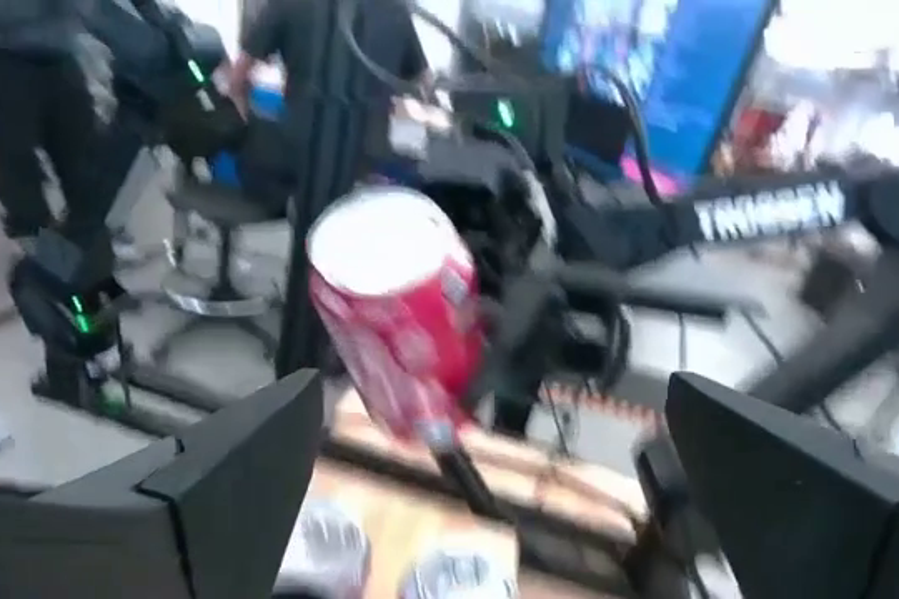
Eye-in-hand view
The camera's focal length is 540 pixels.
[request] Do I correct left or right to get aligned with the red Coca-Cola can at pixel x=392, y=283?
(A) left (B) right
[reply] A
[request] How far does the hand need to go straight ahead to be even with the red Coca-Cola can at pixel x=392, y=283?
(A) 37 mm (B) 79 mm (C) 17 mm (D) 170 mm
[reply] B
